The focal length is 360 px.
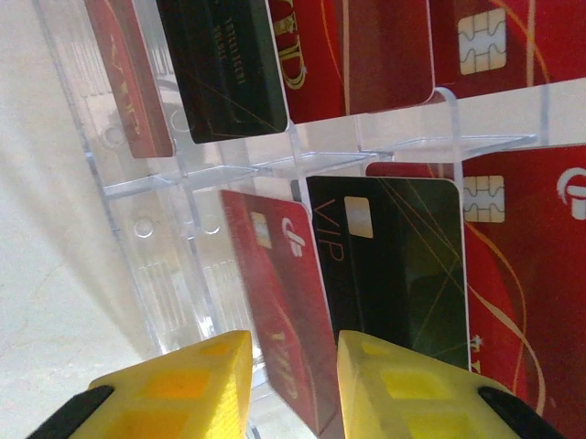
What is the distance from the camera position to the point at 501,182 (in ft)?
0.262

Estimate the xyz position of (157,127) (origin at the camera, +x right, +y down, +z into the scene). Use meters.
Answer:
(-0.036, -0.025, 0.097)

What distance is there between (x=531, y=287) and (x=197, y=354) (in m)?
0.077

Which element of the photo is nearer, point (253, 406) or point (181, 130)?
point (181, 130)

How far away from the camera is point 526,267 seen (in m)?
0.081

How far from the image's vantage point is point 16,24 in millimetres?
118

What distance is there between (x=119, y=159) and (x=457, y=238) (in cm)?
12.1

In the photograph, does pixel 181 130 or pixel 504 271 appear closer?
pixel 504 271

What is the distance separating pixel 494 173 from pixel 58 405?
181 mm

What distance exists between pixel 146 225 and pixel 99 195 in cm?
2.1

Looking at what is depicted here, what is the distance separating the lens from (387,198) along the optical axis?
3.39 inches

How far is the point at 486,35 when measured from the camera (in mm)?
72

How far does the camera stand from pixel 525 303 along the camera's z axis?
84 millimetres

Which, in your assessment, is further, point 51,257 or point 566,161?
point 51,257

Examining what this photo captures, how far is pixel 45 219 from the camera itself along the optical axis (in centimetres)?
13.3

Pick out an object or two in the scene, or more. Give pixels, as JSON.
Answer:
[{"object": "red credit card", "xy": [276, 302]}, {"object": "clear tiered stand", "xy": [137, 192]}, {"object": "black VIP card", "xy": [395, 265]}]

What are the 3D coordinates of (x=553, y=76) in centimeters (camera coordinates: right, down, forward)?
(5.0, -2.7, 6.8)

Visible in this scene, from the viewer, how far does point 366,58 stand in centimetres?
7.2
